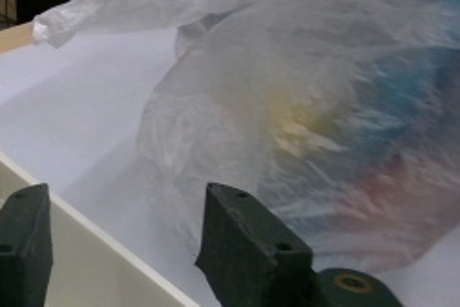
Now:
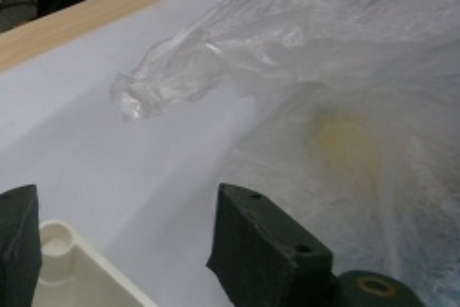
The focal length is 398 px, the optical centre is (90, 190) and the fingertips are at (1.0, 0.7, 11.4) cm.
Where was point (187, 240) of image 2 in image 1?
[128, 196]
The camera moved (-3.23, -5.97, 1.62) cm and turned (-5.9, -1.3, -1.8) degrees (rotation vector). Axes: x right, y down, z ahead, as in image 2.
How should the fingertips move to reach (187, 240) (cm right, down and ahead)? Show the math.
Match in image 1: (128, 196)
Lens distortion: small
Without the rotation = (128, 196) rotated by (5.9, 1.3, 1.8) degrees = (138, 156)
Parallax in y = 156 − 240 = -84 px
Pixels from centre = 156 − 190 = -34 px
Depth = (focal length × move down − pixels from centre × move ahead) ÷ parallax = (398 × (-5.97) − (-34) × 1.62) ÷ (-84) = (-2376.06 − (-55.08)) ÷ (-84) = -2320.98 ÷ (-84) = 27.6 cm
Right of the camera = (x − centre x) × depth ÷ focal length = (187 − 90) × 27.6 ÷ 398 = 6.7 cm
Down from the camera = (y − centre y) × depth ÷ focal length = (240 − 190) × 27.6 ÷ 398 = 3.5 cm
From the fingertips = (right, down, depth) − fingertips = (6.7, 3.5, 27.6) − (1.0, 0.7, 11.4) = (5.7, 2.8, 16.2) cm
Between the fingers? no
